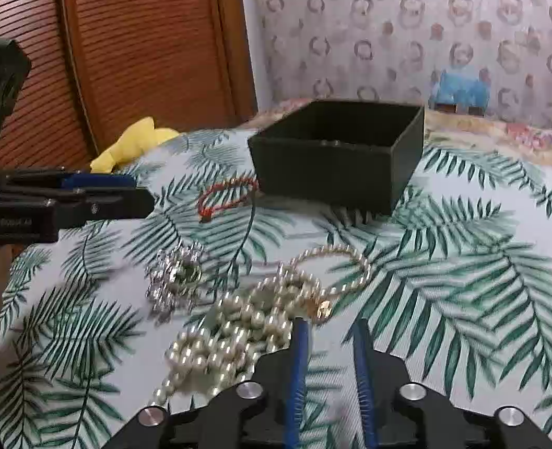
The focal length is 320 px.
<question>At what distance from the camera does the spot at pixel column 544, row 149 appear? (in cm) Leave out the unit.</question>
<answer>89.6</answer>
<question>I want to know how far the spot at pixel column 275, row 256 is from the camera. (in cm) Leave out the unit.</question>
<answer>23.0</answer>
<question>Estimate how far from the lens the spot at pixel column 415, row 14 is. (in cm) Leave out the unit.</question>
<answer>155.8</answer>
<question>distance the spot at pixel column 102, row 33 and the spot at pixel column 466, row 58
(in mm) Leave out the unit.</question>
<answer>1915</answer>
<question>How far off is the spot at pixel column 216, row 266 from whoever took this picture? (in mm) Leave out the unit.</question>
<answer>234</answer>
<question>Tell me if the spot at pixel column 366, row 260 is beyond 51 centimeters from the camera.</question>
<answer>nope</answer>
